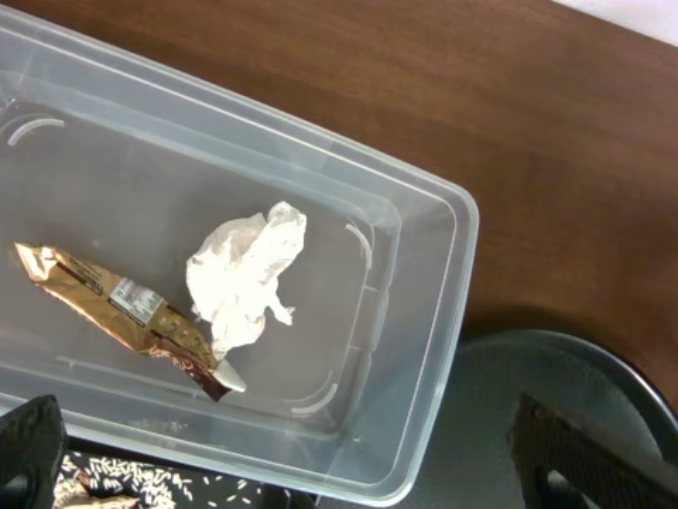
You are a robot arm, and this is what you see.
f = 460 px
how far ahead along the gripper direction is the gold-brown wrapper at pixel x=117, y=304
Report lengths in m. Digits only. 0.181
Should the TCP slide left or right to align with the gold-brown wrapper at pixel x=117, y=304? left
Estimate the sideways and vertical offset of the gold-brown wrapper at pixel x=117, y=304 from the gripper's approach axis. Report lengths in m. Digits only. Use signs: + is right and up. [-0.111, -0.086]
